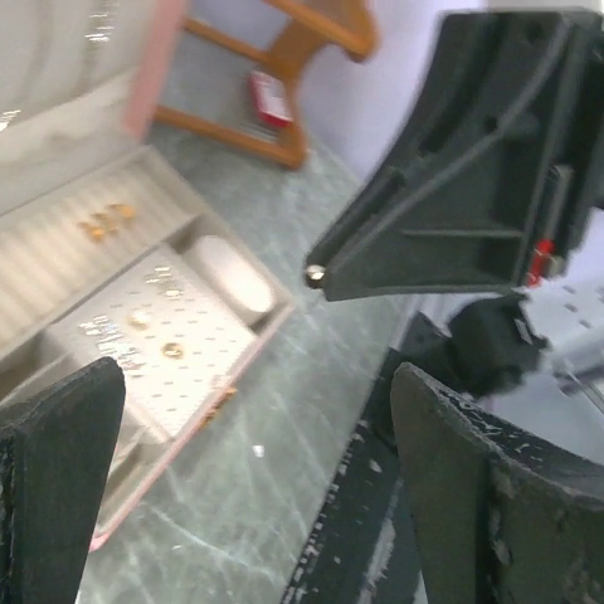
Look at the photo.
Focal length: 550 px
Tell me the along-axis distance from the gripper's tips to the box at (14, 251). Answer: 14.7 cm from the fingertips.
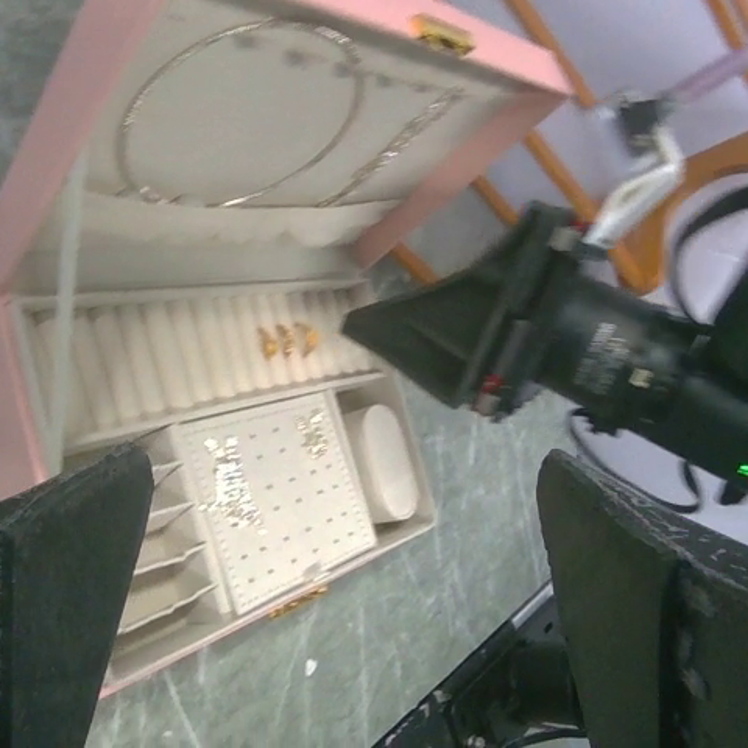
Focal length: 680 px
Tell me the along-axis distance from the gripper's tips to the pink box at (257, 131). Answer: 17.9 cm from the fingertips.
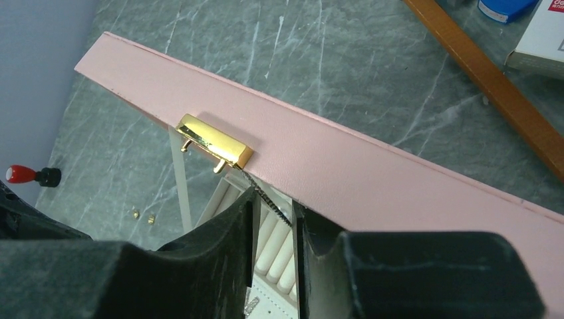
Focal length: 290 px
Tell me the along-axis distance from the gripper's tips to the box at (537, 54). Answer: 12.5 cm from the fingertips.
